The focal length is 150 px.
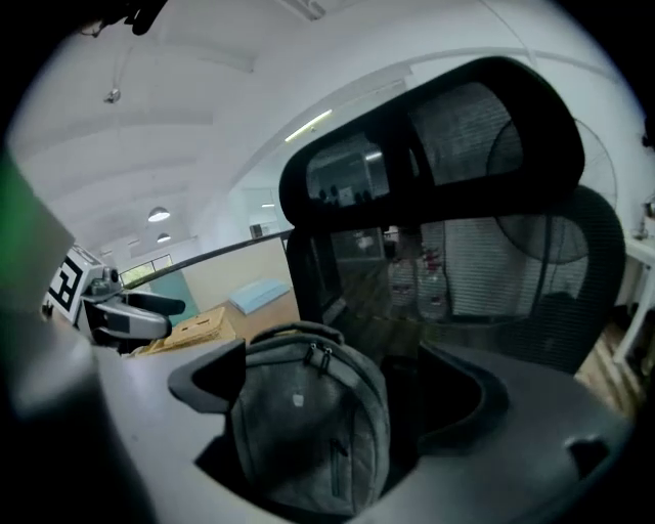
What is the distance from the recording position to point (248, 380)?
19.6 cm

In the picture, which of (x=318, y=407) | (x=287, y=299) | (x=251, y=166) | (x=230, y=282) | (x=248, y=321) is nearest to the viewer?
(x=318, y=407)

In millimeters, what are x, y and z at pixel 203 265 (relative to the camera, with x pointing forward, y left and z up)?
(676, 652, -4)

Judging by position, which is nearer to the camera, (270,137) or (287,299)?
(287,299)

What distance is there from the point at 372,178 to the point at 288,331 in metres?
0.258

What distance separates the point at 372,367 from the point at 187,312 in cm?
84.1

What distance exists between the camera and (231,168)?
6.641ft

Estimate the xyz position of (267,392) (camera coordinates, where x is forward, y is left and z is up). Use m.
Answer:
(0.201, 0.100, -0.210)

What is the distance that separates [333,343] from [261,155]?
2383mm

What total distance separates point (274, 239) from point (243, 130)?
1.967 meters

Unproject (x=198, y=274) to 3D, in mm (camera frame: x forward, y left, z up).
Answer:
(651, 665, -51)

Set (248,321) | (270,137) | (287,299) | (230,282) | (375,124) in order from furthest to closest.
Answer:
(270,137) → (230,282) → (287,299) → (248,321) → (375,124)

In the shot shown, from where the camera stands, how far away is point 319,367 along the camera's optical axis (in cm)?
19.1

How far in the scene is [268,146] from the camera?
1.592 meters

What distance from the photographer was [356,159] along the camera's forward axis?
19.3 cm

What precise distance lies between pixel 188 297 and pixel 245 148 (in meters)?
2.155

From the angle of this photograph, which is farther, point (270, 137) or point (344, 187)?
point (270, 137)

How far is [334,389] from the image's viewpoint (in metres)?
0.180

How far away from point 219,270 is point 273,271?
14.60 inches

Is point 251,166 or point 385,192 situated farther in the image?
point 251,166

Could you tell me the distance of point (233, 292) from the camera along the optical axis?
30.82 inches

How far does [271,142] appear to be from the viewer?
1.519 metres

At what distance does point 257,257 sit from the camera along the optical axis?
3.111 feet
